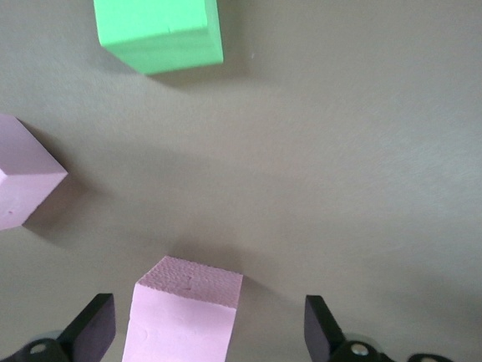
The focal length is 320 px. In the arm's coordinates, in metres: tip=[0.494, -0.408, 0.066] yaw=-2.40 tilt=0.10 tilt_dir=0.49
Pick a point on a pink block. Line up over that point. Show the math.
Pink block: at (185, 300)
Where the gripper would land: (216, 294)
Error right in the image ≈ -0.016 m
Error up in the image ≈ -0.001 m
Image right, in the arm's axes = (cos(yaw), sin(yaw)) = (cos(-2.40), sin(-2.40)) = (-0.737, -0.675)
Image up, in the arm's axes = (-sin(yaw), cos(yaw)) = (0.675, -0.737)
Move = error right × image right + error up × image up = -0.016 × (-0.737, -0.675) + (-0.001) × (0.675, -0.737) = (0.011, 0.012) m
Target = tip + move = (0.494, -0.408) + (0.011, 0.012) = (0.505, -0.396) m
Length of the move = √(0.011² + 0.012²) = 0.016 m
Lined up before moving (within 0.02 m)? 0.016 < 0.02, so yes
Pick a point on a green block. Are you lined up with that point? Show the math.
Green block: at (159, 28)
Where the gripper would land: (216, 294)
Error right in the image ≈ -0.024 m
Error up in the image ≈ 0.145 m
Image right, in the arm's axes = (cos(yaw), sin(yaw)) = (cos(-2.40), sin(-2.40)) = (-0.737, -0.675)
Image up, in the arm's axes = (-sin(yaw), cos(yaw)) = (0.675, -0.737)
Move = error right × image right + error up × image up = -0.024 × (-0.737, -0.675) + 0.145 × (0.675, -0.737) = (0.116, -0.091) m
Target = tip + move = (0.494, -0.408) + (0.116, -0.091) = (0.610, -0.499) m
Length of the move = √(0.116² + (-0.091)²) = 0.147 m
Lined up (within 0.02 m)? 0.147 ≥ 0.02, so no
